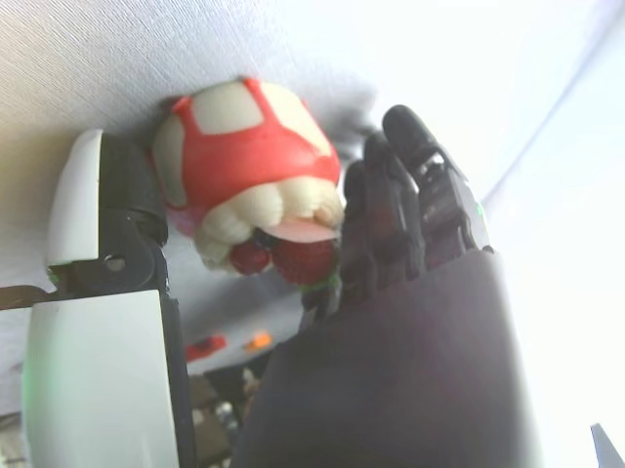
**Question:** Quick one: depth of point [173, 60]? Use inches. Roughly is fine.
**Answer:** Somewhere near 4 inches.

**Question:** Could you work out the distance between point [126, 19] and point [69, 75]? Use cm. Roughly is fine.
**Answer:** They're about 2 centimetres apart.

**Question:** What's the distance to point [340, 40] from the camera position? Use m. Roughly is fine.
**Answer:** 0.11 metres from the camera.

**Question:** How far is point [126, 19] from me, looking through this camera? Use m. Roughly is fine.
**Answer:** It's about 0.08 metres away.

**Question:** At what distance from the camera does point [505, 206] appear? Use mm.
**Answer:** Maybe 419 millimetres.

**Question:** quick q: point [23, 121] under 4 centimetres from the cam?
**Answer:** Nope.

